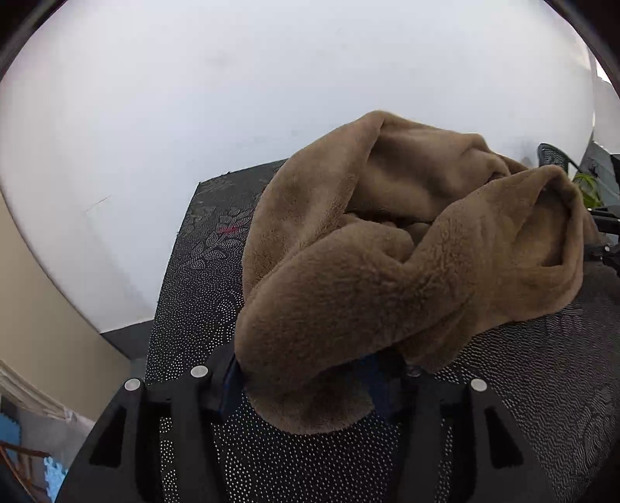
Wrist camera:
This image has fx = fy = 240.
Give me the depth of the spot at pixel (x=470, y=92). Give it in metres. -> It's about 0.467 metres away.
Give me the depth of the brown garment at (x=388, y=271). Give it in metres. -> It's about 0.078 metres away.
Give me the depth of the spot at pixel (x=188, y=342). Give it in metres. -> It's about 0.187 metres away.
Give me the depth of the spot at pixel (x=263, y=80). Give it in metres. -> It's about 0.404 metres away.
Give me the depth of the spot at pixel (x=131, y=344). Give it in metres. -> It's about 0.833 metres away.
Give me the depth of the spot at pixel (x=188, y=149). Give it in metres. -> It's about 0.464 metres away.
